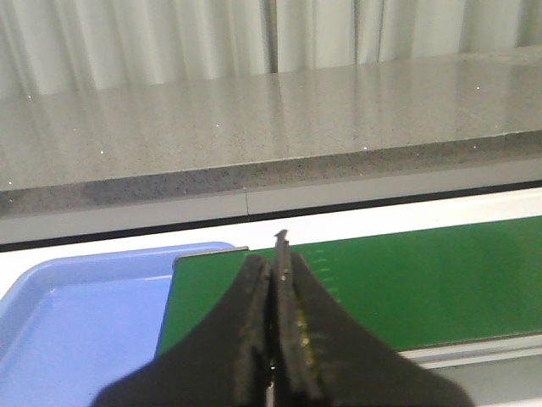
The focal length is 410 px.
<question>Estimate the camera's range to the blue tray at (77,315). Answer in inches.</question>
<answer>18.2</answer>
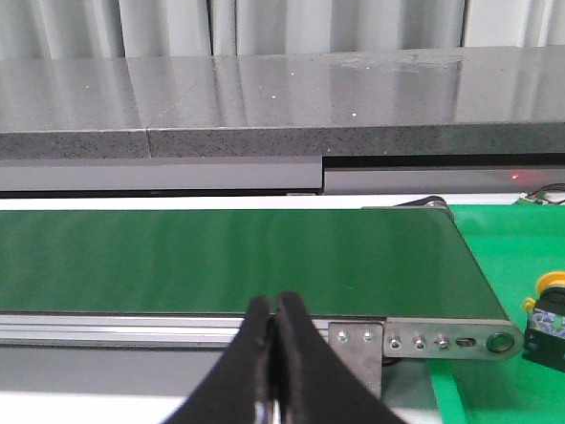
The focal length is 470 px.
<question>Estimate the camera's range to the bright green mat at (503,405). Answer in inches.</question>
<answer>12.6</answer>
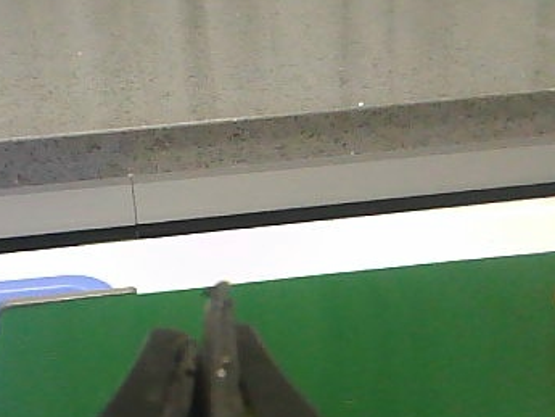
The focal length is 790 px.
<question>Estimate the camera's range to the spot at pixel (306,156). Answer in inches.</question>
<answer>23.9</answer>
